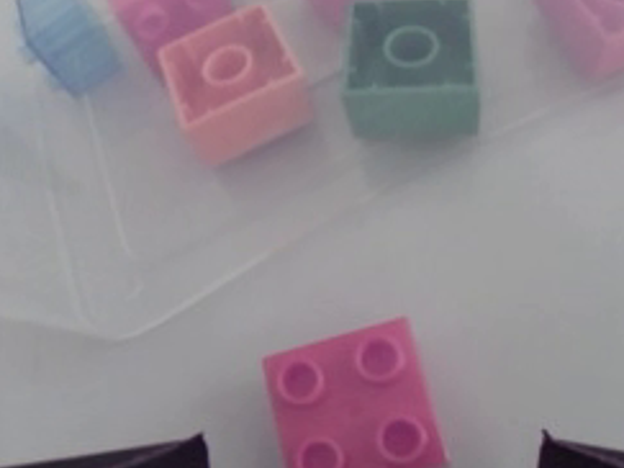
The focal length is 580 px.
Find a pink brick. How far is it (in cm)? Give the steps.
Position in the image: (355, 407)
Endpoints: (279, 433), (427, 391)
Span in the image = √((427 − 279)² + (433 − 391)²) = 154 px
Actual span ≈ 3.1 cm
Distance = focal length × actual span ÷ span in the image = 580 × 3.1 ÷ 154 = 11.7 cm
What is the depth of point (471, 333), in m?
0.13
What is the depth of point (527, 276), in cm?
13.5
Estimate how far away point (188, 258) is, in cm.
14.8
